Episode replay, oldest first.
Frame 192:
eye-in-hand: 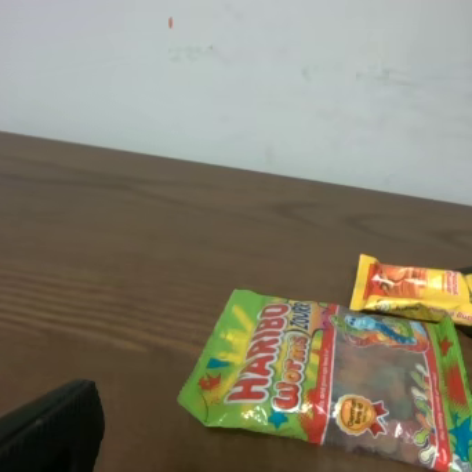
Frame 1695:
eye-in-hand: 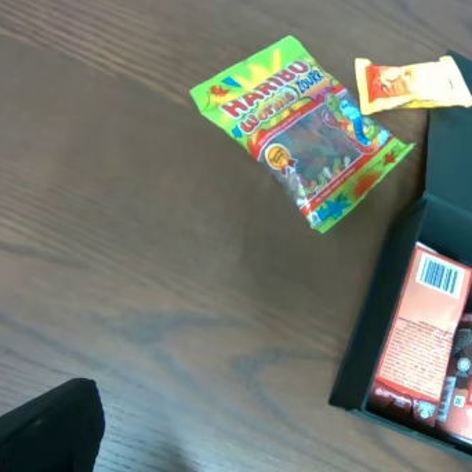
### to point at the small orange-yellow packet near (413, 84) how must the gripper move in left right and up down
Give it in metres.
right by 0.113m, up by 0.018m

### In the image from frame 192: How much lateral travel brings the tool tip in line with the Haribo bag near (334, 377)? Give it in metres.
right by 0.020m

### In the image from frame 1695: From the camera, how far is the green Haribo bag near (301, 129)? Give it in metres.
0.430m

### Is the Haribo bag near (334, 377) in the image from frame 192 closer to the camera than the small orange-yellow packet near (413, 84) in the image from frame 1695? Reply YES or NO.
YES

